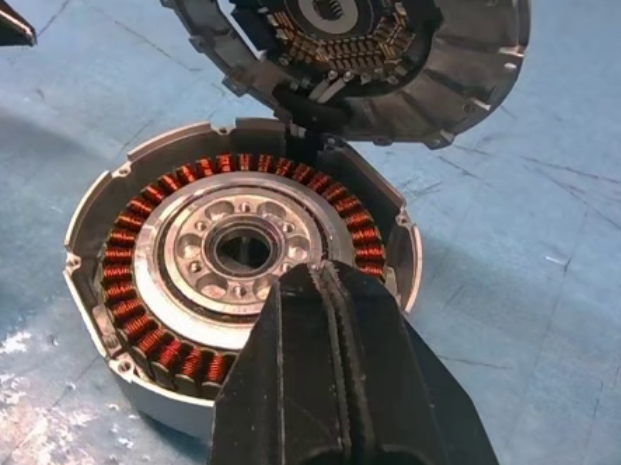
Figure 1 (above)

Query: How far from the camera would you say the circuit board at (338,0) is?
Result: 12.6 cm
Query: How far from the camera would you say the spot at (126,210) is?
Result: 16.2 cm
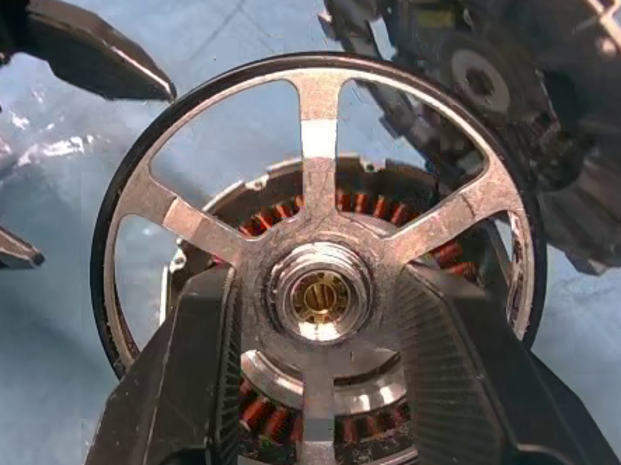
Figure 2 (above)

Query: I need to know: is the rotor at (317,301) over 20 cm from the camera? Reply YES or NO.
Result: NO
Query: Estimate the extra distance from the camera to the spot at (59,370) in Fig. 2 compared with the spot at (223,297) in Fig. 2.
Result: 9.7 cm
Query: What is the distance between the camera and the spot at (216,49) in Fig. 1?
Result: 15.0 cm
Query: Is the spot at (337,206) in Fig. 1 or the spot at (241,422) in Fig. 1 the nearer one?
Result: the spot at (241,422) in Fig. 1
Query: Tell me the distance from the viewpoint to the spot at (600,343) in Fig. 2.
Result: 17.6 cm
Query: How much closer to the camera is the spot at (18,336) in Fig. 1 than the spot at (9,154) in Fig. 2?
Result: 6.4 cm
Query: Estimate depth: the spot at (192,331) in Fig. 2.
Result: 7.4 cm
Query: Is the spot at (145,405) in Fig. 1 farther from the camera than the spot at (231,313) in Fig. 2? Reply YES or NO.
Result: YES
